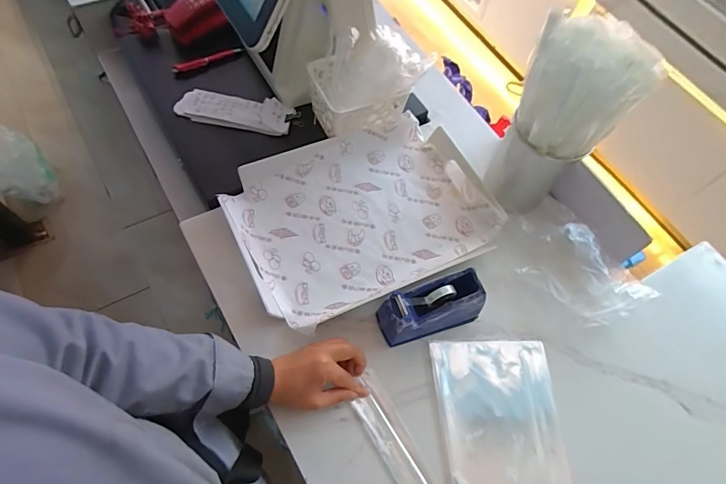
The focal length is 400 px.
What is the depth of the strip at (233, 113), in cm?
66.3
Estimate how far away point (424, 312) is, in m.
0.507
